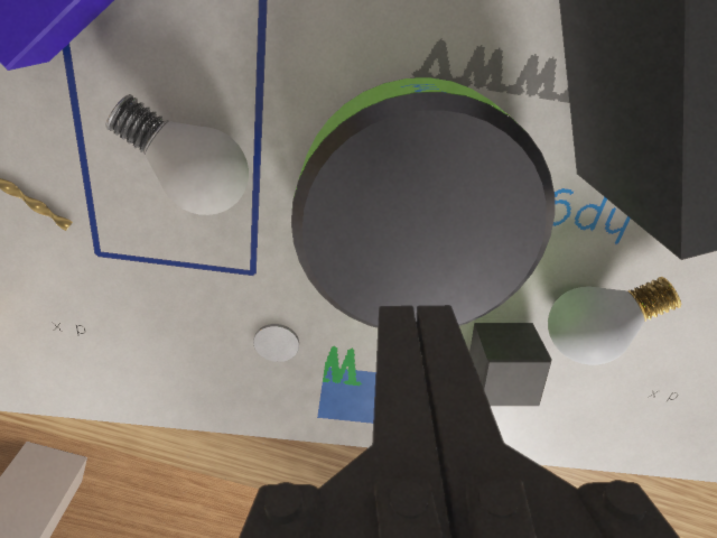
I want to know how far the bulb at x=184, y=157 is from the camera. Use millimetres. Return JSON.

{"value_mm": 145}

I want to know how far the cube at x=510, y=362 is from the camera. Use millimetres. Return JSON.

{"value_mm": 188}

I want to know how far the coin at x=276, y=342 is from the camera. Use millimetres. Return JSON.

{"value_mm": 213}

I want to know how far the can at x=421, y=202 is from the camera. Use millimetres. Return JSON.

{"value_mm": 144}

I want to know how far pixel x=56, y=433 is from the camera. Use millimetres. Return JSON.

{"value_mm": 249}

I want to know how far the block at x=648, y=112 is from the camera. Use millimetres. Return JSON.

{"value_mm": 114}

